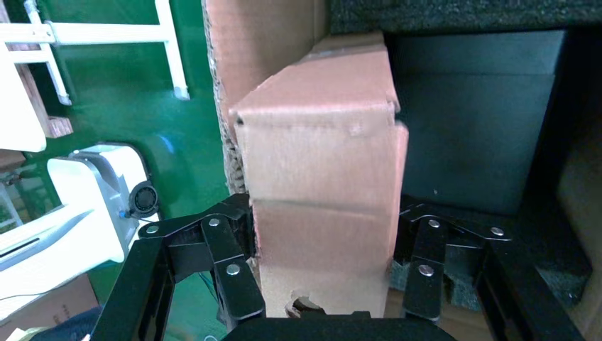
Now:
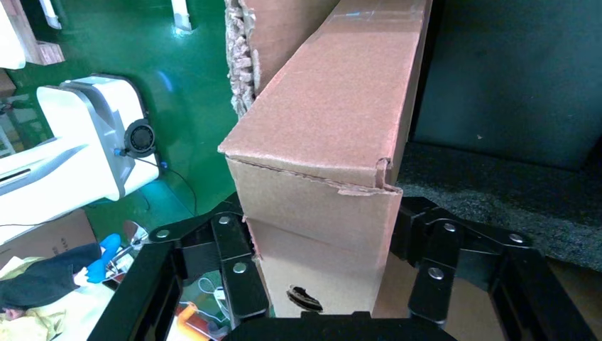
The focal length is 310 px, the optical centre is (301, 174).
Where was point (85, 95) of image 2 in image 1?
[92, 163]
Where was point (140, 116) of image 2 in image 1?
[144, 178]
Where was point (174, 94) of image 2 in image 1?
[174, 156]
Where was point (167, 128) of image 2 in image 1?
[169, 187]
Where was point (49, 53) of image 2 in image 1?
[59, 127]
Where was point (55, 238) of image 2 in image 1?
[57, 305]
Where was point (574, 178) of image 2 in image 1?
[512, 222]
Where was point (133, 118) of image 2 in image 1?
[137, 180]
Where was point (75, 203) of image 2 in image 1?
[81, 268]
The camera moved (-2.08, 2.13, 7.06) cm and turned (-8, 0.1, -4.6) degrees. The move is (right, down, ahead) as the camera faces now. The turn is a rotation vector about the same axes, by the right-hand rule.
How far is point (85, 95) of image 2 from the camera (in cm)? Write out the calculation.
In image 1: (92, 163)
Lens distortion: small
With the camera's turn undone = (92, 163) rotated by (8, -0.1, 4.6) degrees = (91, 102)
Parallax in y = 102 - 95 = 7 px, too small to triangulate
Depth: about 141.5 cm
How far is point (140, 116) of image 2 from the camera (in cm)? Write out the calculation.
In image 1: (144, 178)
Lens distortion: small
With the camera's turn undone = (144, 178) rotated by (8, -0.1, 4.6) degrees = (144, 122)
Parallax in y = 122 - 116 = 6 px, too small to triangulate
Depth: about 164.8 cm
